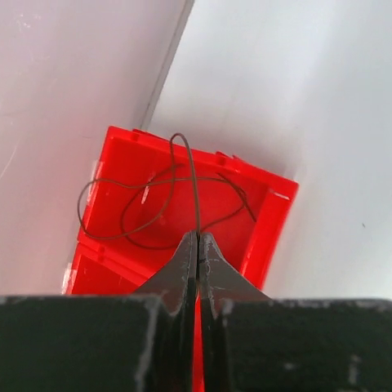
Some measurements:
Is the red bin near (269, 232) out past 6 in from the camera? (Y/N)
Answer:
Y.
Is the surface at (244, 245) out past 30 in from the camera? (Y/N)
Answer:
N.
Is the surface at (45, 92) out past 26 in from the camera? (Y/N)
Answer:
N.
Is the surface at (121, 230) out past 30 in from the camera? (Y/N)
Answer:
N.
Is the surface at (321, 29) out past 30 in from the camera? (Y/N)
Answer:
N.
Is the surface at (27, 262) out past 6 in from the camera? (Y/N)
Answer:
Y.
